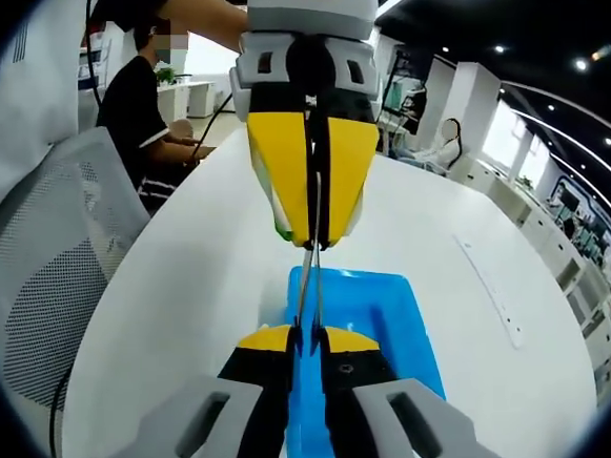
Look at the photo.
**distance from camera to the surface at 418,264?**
Approximately 32.1 centimetres

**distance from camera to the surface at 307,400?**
Approximately 14.2 centimetres

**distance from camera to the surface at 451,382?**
Approximately 16.5 centimetres

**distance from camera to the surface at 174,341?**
Approximately 15.8 centimetres

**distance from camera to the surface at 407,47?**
Approximately 126.6 centimetres

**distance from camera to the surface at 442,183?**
Approximately 72.6 centimetres

